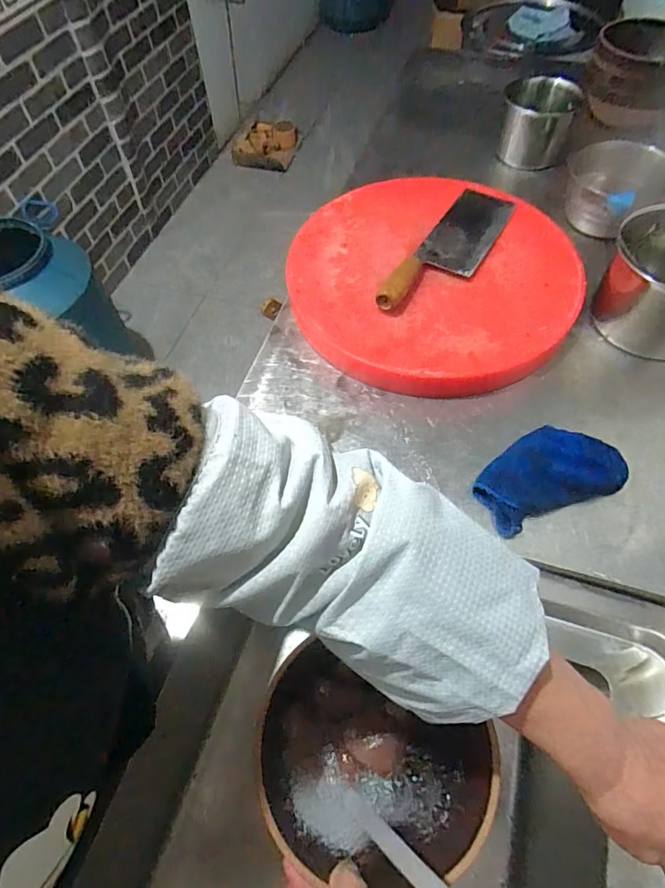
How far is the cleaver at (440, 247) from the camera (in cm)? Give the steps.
Opposite edges: (497, 197), (394, 312)
Physical size ~ 21.5 cm
Apparent size = sqrt((497 - 394)**2 + (312 - 197)**2) = 154 px
Focal length ~ 480 px
Distance = focal length * physical size / apparent size = 480 * 21.5 / 154 = 67.0 cm
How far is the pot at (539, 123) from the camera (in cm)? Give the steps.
Opposite edges: (539, 75), (539, 171)
Physical size ~ 16.9 cm
Apparent size = 171 - 75 = 96 px
Distance = focal length * physical size / apparent size = 480 * 16.9 / 96 = 84.5 cm
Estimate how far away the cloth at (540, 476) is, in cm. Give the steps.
Opposite edges: (479, 503), (611, 445)
Physical size ~ 16.0 cm
Apparent size = sqrt((611 - 479)**2 + (503 - 445)**2) = 144 px
Distance = focal length * physical size / apparent size = 480 * 16.0 / 144 = 53.3 cm
